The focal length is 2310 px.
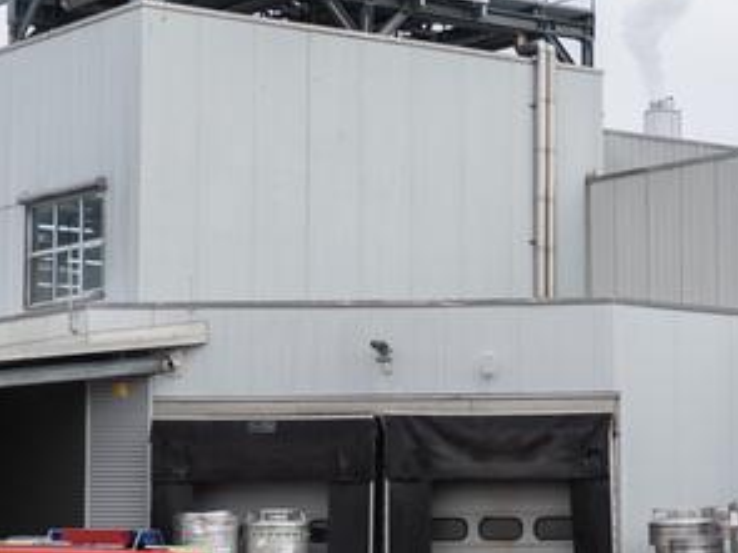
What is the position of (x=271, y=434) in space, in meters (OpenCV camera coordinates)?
(-1.26, 2.03, 29.78)

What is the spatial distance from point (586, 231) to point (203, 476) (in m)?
10.1

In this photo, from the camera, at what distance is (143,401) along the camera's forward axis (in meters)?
30.1

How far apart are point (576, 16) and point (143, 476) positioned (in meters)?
14.6

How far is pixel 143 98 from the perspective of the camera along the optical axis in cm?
3395

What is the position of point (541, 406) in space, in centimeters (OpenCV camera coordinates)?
(222, 167, 2973)

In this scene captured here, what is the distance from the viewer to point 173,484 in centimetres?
2956

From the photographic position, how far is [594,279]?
123ft

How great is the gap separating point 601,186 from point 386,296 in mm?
4421

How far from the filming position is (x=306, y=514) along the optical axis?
29.6 m

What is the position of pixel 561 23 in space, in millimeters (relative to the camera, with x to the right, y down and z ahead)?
(3369, -4403, 40758)

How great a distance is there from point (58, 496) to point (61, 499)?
110mm

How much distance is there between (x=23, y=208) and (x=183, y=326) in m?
7.43

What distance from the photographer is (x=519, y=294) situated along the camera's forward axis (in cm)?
3662

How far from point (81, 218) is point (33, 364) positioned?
186 inches

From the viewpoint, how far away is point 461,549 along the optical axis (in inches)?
1178

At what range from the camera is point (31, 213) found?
36.5 metres

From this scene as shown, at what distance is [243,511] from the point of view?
1179 inches
